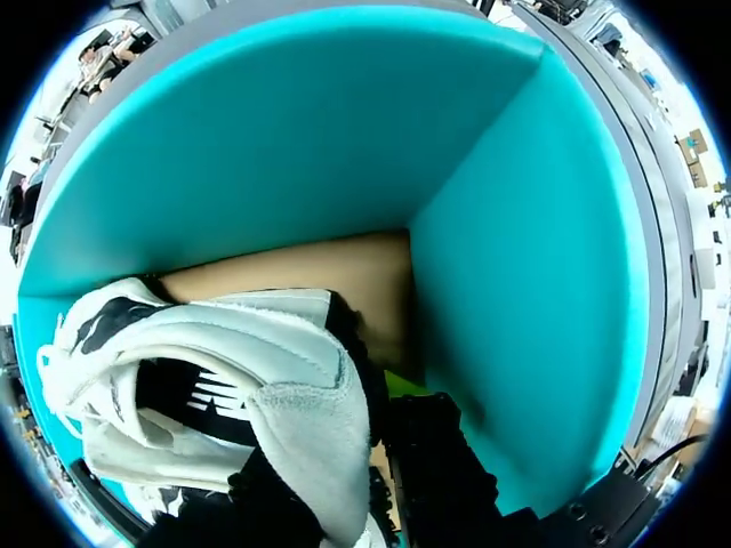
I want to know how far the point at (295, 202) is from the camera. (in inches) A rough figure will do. 3 inches.
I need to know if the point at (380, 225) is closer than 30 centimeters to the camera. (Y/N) Y.
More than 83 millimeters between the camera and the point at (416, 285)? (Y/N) Y.
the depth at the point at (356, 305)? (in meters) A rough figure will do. 0.15 meters.
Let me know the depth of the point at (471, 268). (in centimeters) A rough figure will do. 7 centimeters.
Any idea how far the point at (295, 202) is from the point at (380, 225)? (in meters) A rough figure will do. 0.06 meters.
